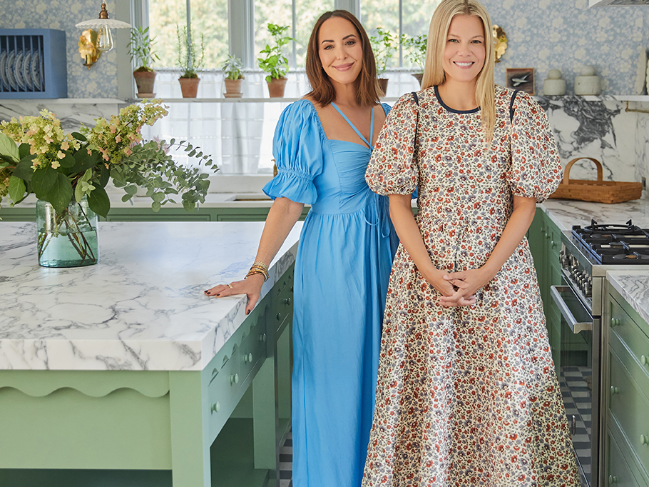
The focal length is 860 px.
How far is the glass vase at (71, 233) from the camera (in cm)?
232.6
